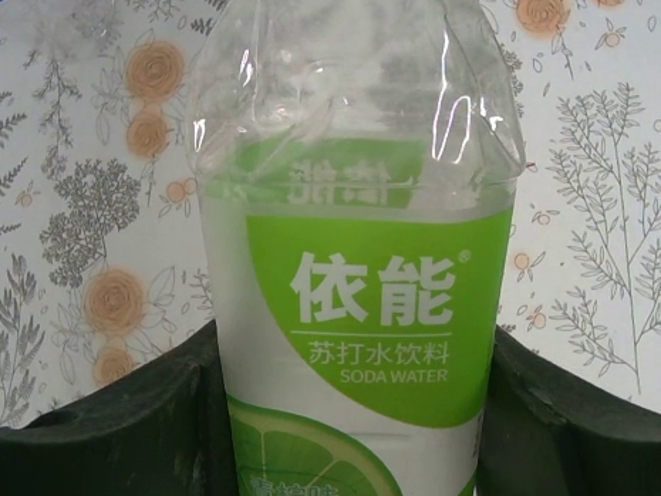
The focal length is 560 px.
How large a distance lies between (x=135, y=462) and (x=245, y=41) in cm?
6.7

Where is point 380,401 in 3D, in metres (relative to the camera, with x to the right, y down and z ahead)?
(0.008, 0.026, 0.094)

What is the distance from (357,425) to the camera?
9.7 cm

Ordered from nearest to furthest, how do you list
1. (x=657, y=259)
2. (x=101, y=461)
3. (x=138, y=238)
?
(x=101, y=461)
(x=657, y=259)
(x=138, y=238)

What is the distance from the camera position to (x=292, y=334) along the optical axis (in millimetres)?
91

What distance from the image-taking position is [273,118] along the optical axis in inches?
3.46

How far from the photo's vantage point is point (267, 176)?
8.5 cm

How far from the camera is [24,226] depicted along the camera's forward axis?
36.2 cm

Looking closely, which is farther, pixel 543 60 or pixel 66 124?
pixel 66 124

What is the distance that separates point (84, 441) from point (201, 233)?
0.29 m

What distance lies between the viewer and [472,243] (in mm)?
85

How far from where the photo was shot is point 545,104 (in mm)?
311

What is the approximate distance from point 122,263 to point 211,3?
0.567ft

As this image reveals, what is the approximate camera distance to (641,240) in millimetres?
296

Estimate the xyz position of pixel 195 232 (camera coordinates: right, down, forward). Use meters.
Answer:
(-0.082, -0.009, 0.342)

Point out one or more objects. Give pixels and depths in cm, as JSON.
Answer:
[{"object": "green label", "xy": [358, 188], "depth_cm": 8.3}]

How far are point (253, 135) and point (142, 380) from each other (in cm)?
4.5
